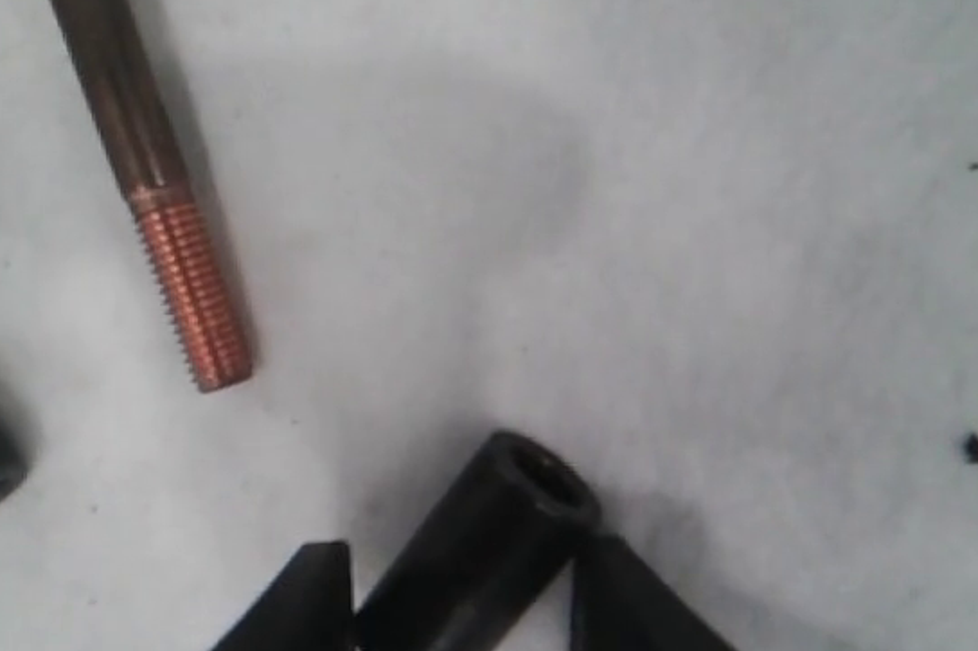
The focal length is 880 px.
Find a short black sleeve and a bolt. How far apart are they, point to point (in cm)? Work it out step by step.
Short black sleeve: pixel (486, 542), depth ≈ 11.2 cm
Bolt: pixel (182, 294), depth ≈ 12.4 cm
Gap in the image plane ≈ 5.3 cm
Depth gap = 12.4 - 11.2 = 1.2 cm
Straight-line distance = √(gap in the image plane² + depth gap²) = √(5.3² + 1.2²) = 5.4 cm
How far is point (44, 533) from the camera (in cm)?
15.0
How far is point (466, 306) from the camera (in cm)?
12.4
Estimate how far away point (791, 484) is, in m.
0.116
